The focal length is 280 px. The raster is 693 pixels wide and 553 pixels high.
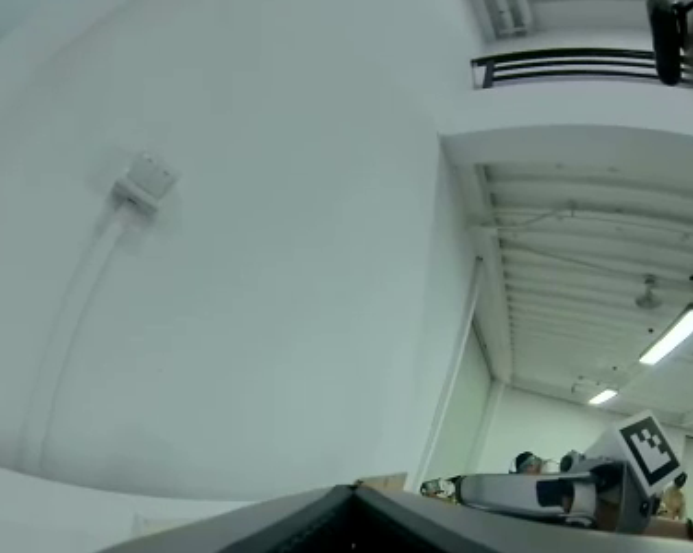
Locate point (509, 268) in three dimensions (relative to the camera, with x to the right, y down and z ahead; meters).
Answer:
(1.581, -0.139, 2.528)

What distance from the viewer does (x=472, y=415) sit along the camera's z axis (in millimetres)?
3866

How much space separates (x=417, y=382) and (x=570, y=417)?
16.363 feet

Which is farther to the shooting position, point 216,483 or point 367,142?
point 367,142

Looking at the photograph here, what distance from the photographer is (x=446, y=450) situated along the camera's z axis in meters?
3.01

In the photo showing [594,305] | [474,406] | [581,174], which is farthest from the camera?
[474,406]

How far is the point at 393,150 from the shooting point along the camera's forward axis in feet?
3.61

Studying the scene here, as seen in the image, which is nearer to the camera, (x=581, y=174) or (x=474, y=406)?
(x=581, y=174)

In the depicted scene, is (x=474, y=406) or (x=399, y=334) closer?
(x=399, y=334)

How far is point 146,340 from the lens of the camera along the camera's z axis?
0.43 meters

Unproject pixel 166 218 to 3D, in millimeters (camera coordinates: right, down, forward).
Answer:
(-324, -119, 471)

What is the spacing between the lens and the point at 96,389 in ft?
1.14

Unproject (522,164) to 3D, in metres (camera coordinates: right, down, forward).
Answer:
(1.125, -0.780, 1.662)

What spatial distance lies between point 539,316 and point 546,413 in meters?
2.87

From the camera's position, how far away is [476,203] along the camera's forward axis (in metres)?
1.81

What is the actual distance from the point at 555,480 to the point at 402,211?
3.688 ft

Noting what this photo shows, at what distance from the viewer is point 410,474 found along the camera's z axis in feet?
4.80

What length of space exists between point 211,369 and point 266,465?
0.33 meters

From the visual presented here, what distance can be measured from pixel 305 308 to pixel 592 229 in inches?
86.38

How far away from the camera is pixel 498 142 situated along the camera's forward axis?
1324 millimetres

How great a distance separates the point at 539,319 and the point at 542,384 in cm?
248.7

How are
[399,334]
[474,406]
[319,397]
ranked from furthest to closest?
[474,406]
[399,334]
[319,397]

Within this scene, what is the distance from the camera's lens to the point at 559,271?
2218 mm
